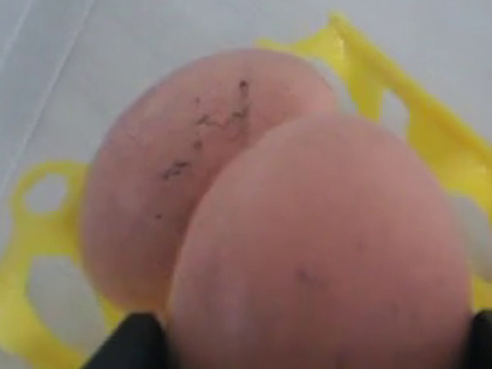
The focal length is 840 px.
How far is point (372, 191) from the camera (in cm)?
11.0
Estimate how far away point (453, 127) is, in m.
0.186
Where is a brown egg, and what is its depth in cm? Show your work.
Position in the image: (321, 304)
Opposite edges: (170, 301), (464, 350)
Span in the image = √((464 - 170)² + (350 - 301)²) = 298 px
Real span ≈ 3.9 cm
Depth = focal length × real span / span in the image = 840 × 3.9 / 298 = 11.0 cm
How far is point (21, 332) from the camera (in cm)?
18.4
